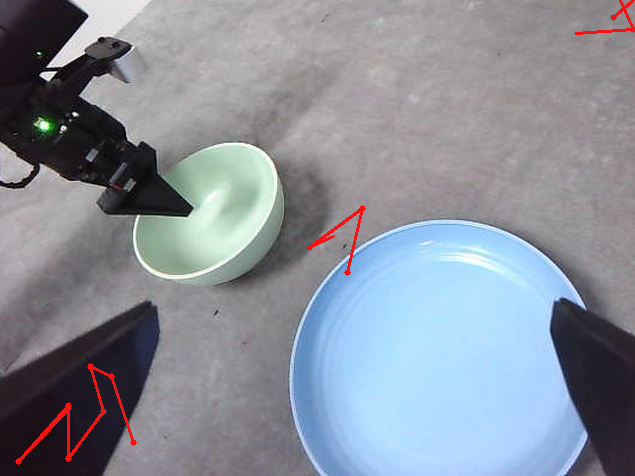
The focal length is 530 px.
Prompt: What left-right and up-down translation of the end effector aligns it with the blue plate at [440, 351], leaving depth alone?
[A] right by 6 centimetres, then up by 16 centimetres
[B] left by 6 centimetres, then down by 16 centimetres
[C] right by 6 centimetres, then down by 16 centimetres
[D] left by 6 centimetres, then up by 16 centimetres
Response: C

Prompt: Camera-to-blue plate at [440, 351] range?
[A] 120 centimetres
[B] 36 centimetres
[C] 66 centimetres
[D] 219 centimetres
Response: B

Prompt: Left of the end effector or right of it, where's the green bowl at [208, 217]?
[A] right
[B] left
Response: B

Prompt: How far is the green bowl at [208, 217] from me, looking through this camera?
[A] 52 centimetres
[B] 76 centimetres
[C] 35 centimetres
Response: A

